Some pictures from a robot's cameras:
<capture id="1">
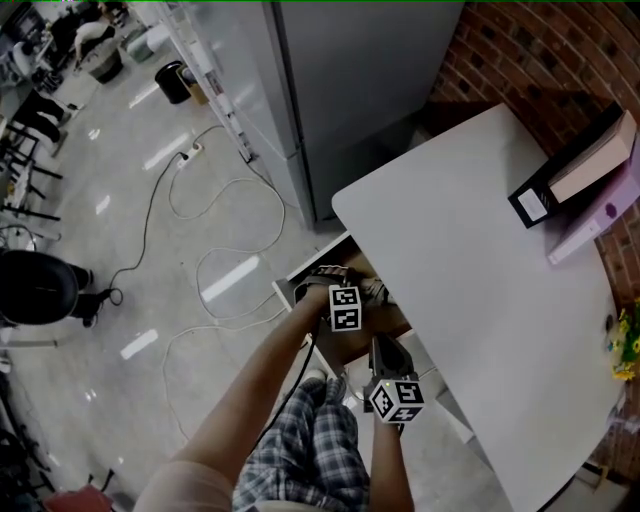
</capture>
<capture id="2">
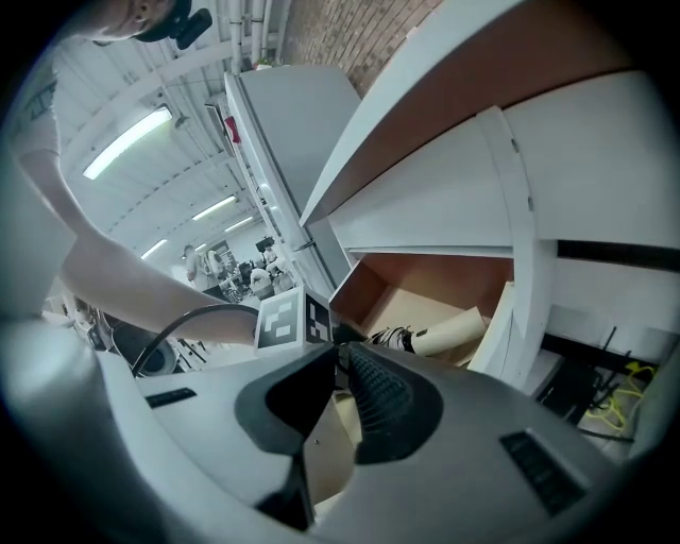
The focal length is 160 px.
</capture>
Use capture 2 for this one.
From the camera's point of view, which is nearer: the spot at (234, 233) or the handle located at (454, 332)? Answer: The handle located at (454, 332)
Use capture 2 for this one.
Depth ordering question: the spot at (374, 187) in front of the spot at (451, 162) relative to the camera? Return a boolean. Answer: False
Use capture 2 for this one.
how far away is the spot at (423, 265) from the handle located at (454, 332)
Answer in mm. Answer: 92 millimetres
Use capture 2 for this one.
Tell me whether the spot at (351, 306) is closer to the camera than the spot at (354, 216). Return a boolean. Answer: False
